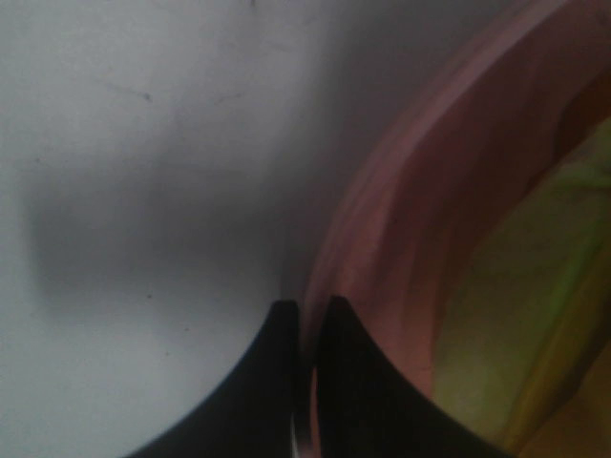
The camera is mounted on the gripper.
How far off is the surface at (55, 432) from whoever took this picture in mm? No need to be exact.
141

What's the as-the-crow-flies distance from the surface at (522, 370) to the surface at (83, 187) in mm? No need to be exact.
106

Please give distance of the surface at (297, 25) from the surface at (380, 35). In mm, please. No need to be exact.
18

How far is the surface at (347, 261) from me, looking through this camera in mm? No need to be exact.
117

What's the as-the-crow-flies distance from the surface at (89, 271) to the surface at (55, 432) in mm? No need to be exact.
57

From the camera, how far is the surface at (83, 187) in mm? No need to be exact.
111

